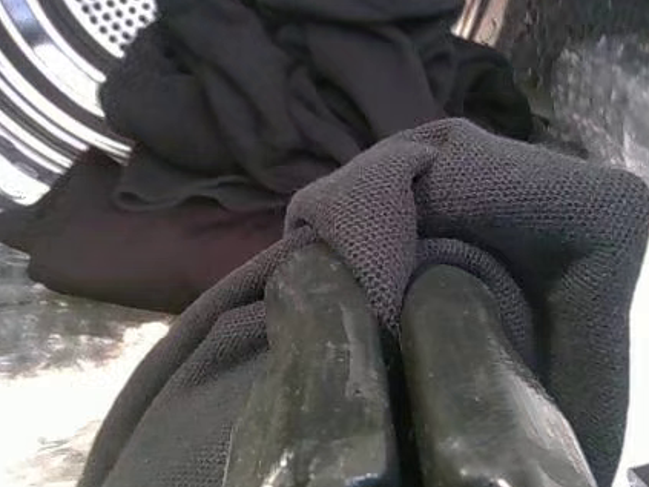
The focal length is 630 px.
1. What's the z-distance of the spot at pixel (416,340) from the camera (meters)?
0.072 m from the camera.
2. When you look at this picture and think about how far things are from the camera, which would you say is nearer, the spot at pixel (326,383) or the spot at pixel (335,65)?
The spot at pixel (326,383), it seems.
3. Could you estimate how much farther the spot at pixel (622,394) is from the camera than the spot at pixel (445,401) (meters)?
By about 0.031 m.
